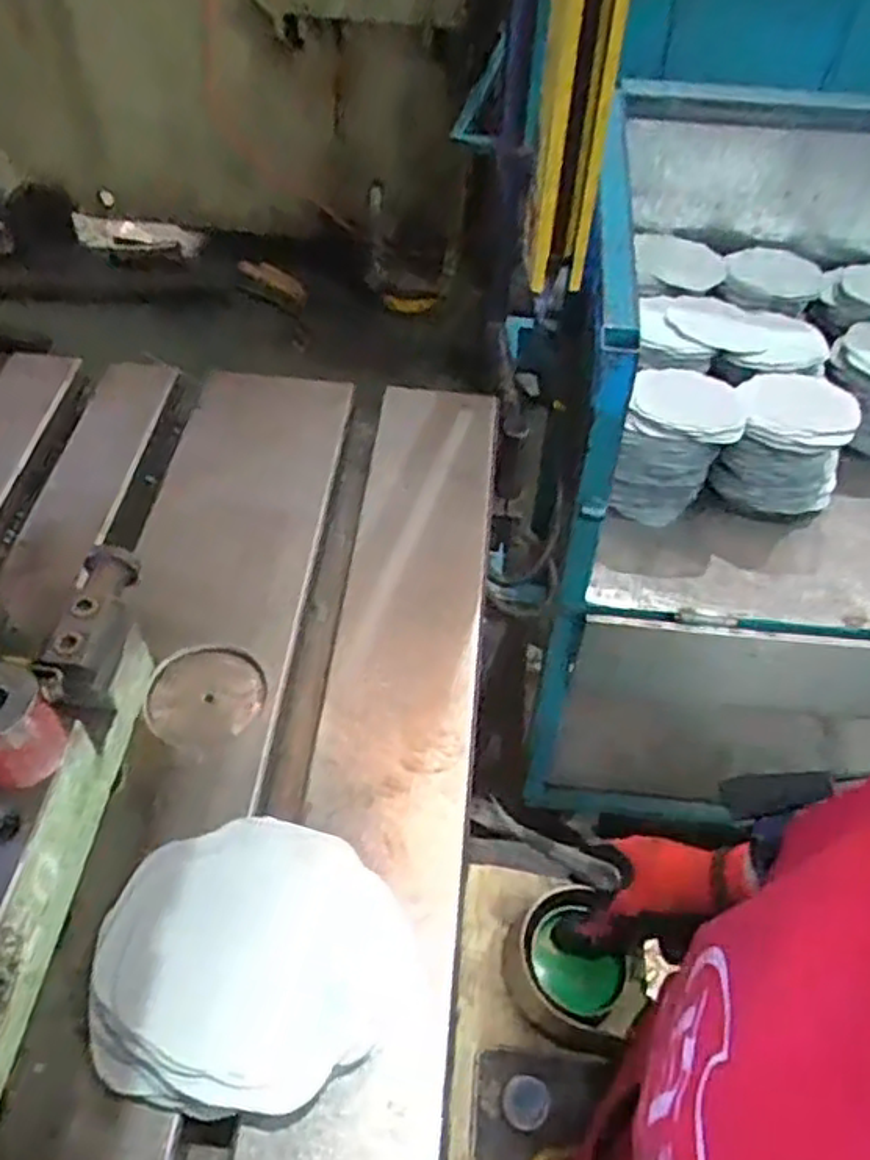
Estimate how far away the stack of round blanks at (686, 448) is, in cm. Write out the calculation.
Opposite edges: (695, 371), (660, 528)
True size ≈ 22.3 cm
Size in pixels = √((695 - 660)² + (528 - 371)²) = 161 px
Focal length ≈ 890 px
Distance = focal length · true size / size in pixels = 890 · 22.3 / 161 = 123.3 cm
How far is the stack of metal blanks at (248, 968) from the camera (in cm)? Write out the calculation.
Opposite edges: (90, 966), (411, 964)
True size ≈ 18.8 cm
Size in pixels = √((411 - 90)² + (966 - 964)²) = 321 px
Distance = focal length · true size / size in pixels = 890 · 18.8 / 321 = 52.1 cm
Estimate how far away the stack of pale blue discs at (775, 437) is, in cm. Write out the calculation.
Opposite edges: (806, 375), (762, 516)
True size ≈ 20.1 cm
Size in pixels = √((806 - 762)² + (516 - 375)²) = 148 px
Distance = focal length · true size / size in pixels = 890 · 20.1 / 148 = 120.9 cm
